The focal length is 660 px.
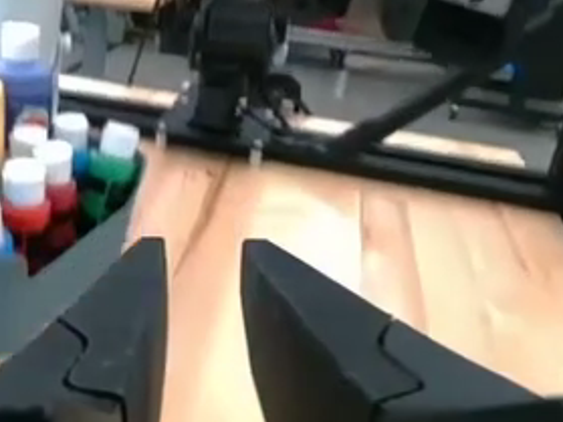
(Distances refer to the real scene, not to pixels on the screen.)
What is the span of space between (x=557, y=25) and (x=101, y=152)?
1.447 feet

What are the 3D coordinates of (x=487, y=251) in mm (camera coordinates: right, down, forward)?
(175, 34, 625)

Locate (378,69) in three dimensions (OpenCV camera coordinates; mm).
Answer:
(608, -929, 4424)

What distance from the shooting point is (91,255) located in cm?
43.9

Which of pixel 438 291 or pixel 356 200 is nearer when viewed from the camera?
pixel 438 291

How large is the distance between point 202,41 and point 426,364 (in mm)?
645

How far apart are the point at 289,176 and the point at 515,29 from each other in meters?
0.410

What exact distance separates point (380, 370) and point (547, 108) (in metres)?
4.271

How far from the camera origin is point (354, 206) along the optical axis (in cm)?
66.0

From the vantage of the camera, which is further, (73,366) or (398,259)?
(398,259)

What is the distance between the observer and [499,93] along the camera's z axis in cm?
405.8

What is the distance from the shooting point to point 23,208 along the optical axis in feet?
1.254

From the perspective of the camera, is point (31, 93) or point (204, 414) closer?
point (204, 414)

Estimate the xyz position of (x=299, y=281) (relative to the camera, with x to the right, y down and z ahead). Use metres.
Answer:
(0.002, 0.009, 0.089)

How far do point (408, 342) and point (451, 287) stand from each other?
50.0 cm

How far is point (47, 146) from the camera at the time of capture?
1.367 ft

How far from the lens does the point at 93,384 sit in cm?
6.0

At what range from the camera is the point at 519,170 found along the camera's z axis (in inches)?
30.06

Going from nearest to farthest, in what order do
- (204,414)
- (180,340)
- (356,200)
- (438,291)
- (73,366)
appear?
(73,366) < (204,414) < (180,340) < (438,291) < (356,200)

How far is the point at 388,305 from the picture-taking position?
51.6cm

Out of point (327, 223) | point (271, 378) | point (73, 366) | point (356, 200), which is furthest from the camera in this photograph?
point (356, 200)

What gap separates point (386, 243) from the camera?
1.989ft

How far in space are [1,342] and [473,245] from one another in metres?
0.425
